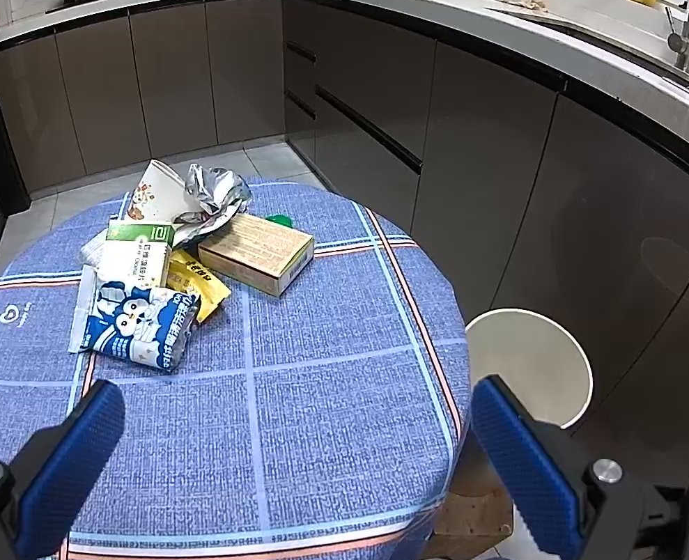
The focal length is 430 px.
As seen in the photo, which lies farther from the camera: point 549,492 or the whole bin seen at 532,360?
the whole bin seen at 532,360

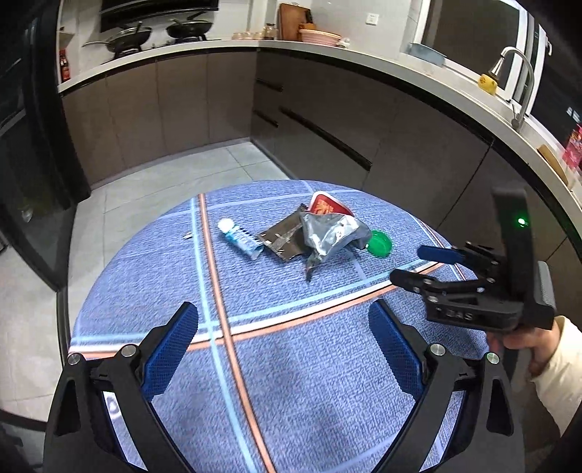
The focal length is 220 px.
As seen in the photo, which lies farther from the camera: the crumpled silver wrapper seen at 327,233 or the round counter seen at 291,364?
the crumpled silver wrapper

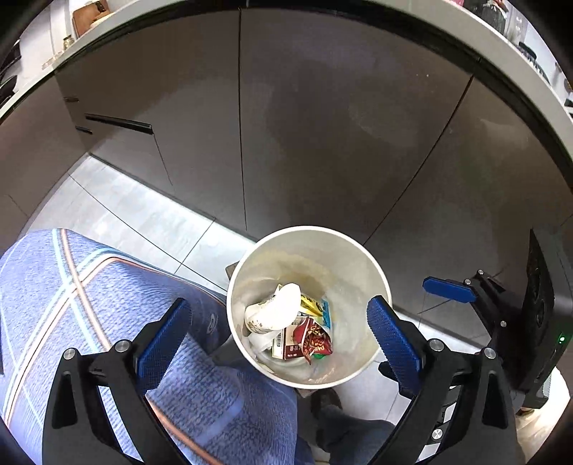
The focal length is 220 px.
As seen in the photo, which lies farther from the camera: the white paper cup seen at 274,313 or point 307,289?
point 307,289

